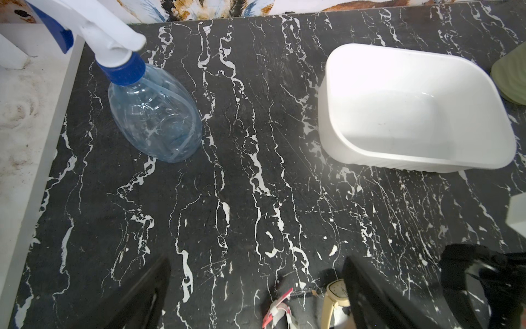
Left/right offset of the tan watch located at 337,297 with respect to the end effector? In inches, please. 3.4 inches right
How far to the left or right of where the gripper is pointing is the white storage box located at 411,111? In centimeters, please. 25.8 centimeters right
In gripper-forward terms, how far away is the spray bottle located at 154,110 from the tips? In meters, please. 0.115 meters
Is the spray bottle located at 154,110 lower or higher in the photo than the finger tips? higher
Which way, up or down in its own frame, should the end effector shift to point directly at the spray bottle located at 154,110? up
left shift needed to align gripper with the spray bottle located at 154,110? yes
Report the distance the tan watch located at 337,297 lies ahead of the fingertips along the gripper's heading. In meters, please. 0.054 meters
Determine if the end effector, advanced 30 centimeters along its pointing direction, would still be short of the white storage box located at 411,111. no
